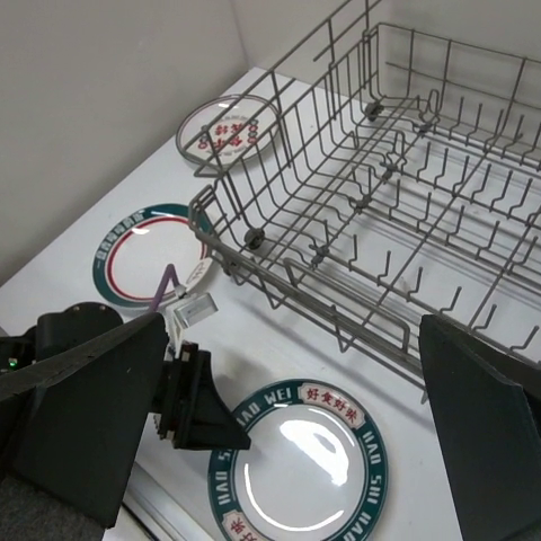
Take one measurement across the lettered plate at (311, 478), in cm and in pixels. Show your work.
Actual size ≈ 19.9 cm
Opposite edges: (210, 460), (386, 460)
Size in pixels = 386 - 210 = 176 px
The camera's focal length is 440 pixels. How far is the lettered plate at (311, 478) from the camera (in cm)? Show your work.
Distance = focal length × actual size / size in pixels = 440 × 19.9 / 176 = 49.8 cm
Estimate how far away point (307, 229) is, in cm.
67.0
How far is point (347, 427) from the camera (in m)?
0.51
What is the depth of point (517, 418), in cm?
7.9
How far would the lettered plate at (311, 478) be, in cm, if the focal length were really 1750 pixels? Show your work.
Distance = focal length × actual size / size in pixels = 1750 × 19.9 / 176 = 197.9 cm
